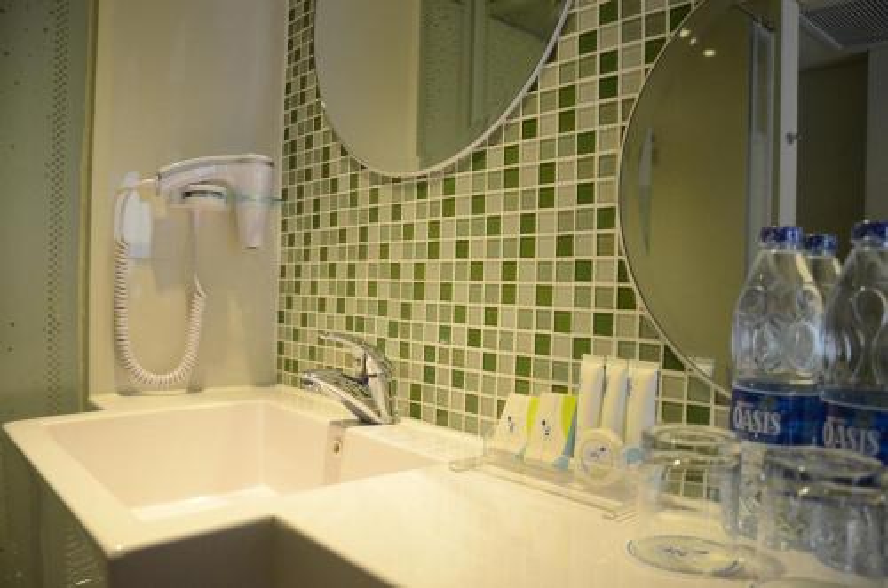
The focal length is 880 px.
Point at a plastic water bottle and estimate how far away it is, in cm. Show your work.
Location: (773, 359)
Edge pixels: (752, 533), (787, 228)
Apparent span = √((787 − 752)² + (533 − 228)²) = 307 px
Actual span ≈ 21.2 cm
Distance from the camera = focal length × actual span ÷ apparent span = 880 × 21.2 ÷ 307 = 60.8 cm
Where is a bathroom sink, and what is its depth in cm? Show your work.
Location: (214, 455)
Edge pixels: (11, 434), (430, 462)
Apparent span = √((430 − 11)² + (462 − 434)²) = 420 px
Actual span ≈ 47.5 cm
Distance from the camera = focal length × actual span ÷ apparent span = 880 × 47.5 ÷ 420 = 99.5 cm
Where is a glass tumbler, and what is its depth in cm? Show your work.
Location: (688, 500)
Edge pixels: (688, 425), (688, 572)
Apparent span = 572 − 425 = 147 px
Actual span ≈ 9.9 cm
Distance from the camera = focal length × actual span ÷ apparent span = 880 × 9.9 ÷ 147 = 59.3 cm
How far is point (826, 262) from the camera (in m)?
0.609
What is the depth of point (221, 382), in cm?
116.5
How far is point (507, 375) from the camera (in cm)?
84.2
